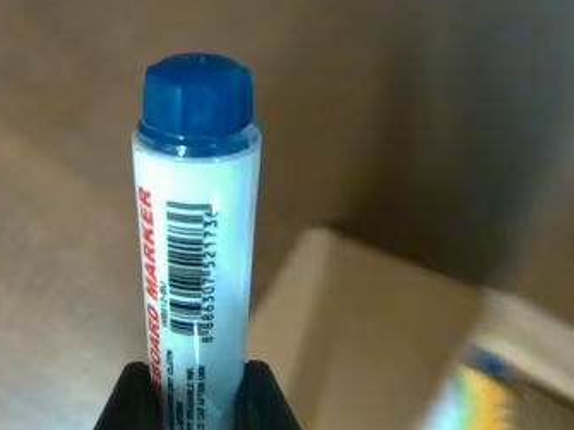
1. Estimate the camera's range to pixel (x=501, y=167). In millimeters, please. Roughly is fine.
The depth is 314 mm.
2. Estimate the camera's range to pixel (x=136, y=96). In millimeters, please. Roughly is fine.
The depth is 205 mm.
3. Estimate the camera's range to pixel (x=453, y=238). In millimeters, please. Roughly is fine.
The depth is 308 mm.
4. Estimate the camera's range to pixel (x=179, y=300). In millimeters, please. Roughly is fine.
The depth is 70 mm.
5. Estimate the camera's range to pixel (x=125, y=326). In millimeters, please. Roughly is fine.
The depth is 223 mm.
6. Estimate the camera's range to pixel (x=492, y=149). In millimeters, please. Roughly is fine.
The depth is 309 mm.
7. Taking 600 mm as the threshold, is pixel (x=393, y=160) beyond it from the camera?
no
